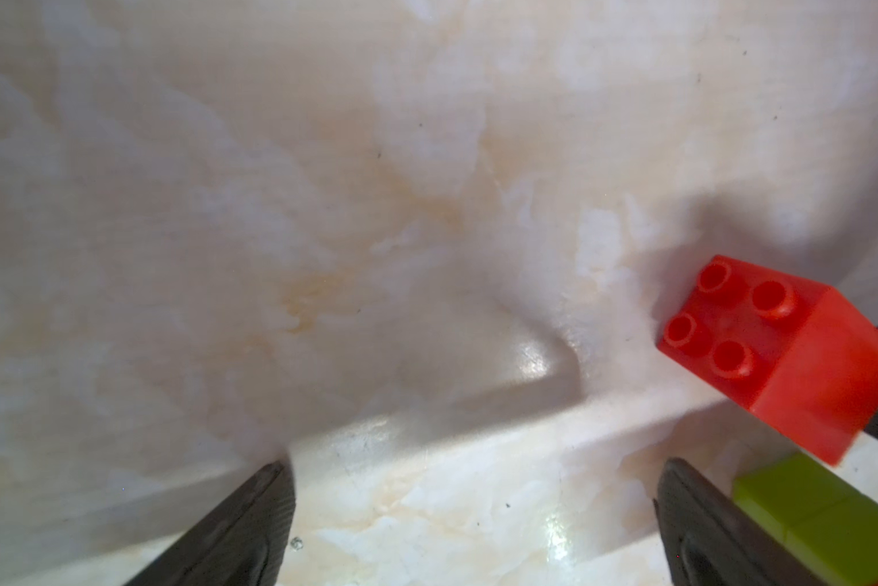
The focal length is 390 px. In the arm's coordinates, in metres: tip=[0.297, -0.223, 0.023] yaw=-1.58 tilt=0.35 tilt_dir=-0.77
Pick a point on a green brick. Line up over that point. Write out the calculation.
Green brick: at (853, 543)
Going straight down, the gripper lands at: (456, 447)
Error right in the image ≈ 0.114 m
Error up in the image ≈ -0.031 m
Image right, in the arm's axes = (cos(yaw), sin(yaw)) = (cos(-1.58), sin(-1.58)) = (-0.009, -1.000)
Image up, in the arm's axes = (-sin(yaw), cos(yaw)) = (1.000, -0.009)
Move = error right × image right + error up × image up = 0.114 × (-0.009, -1.000) + (-0.031) × (1.000, -0.009) = (-0.032, -0.114) m
Goal = tip + move = (0.297, -0.223) + (-0.032, -0.114) = (0.265, -0.337) m
Distance to move = √((-0.032)² + (-0.114)²) = 0.118 m
Lined up already (within 0.02 m)? 0.118 ≥ 0.02, so no
